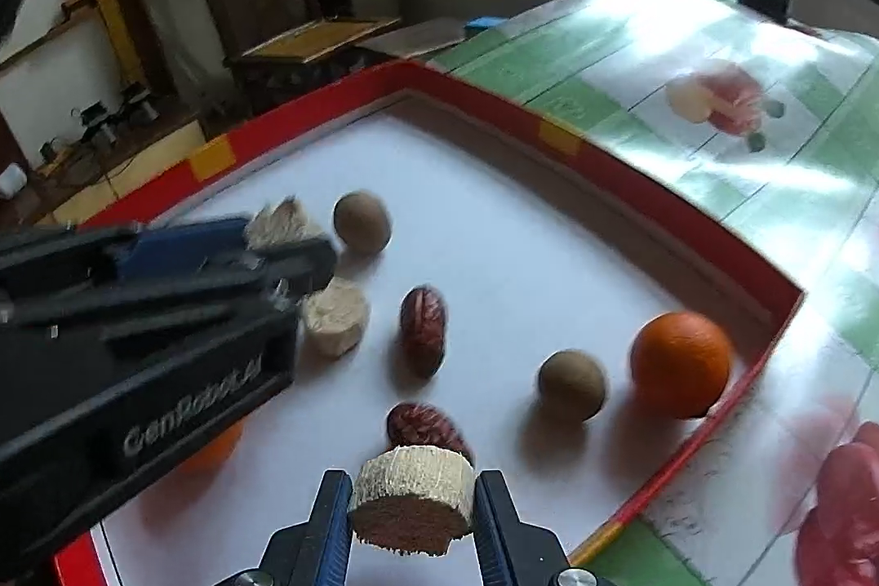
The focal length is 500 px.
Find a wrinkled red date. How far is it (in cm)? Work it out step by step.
Position in the image: (415, 423)
Edges: (387, 420), (461, 437)
Span in pixels = √((461 - 387)² + (437 - 420)²) = 76 px
Physical span ≈ 2.2 cm
Distance from the camera = focal length · physical span / span in pixels = 500 · 2.2 / 76 = 14.5 cm
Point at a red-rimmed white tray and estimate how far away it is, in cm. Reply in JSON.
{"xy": [546, 242], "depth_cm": 20.4}
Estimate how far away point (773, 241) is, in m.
0.200
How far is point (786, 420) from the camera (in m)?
0.146
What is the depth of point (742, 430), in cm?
14.8
